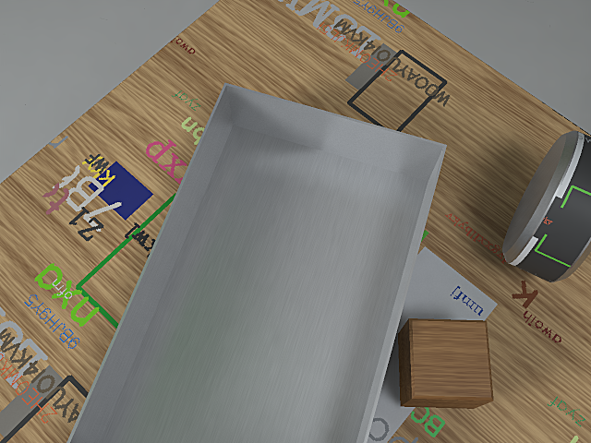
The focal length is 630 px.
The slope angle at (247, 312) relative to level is 0°.
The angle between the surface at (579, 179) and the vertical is 82°.
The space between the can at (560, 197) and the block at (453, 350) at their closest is 4.0 cm.
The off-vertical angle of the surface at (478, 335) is 90°.
